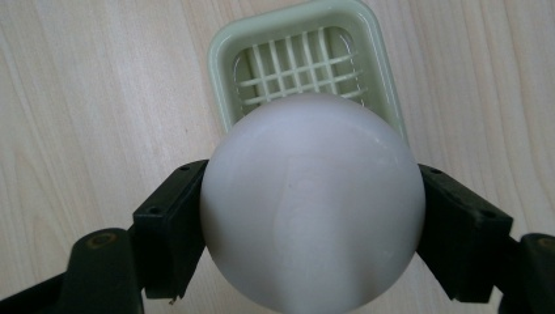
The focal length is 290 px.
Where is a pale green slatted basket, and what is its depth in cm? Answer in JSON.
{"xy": [225, 55], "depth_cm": 13.4}
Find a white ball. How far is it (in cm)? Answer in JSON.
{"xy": [310, 202], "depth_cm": 7.0}
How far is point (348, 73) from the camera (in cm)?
14.6
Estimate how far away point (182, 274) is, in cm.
7.3
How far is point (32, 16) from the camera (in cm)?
16.3
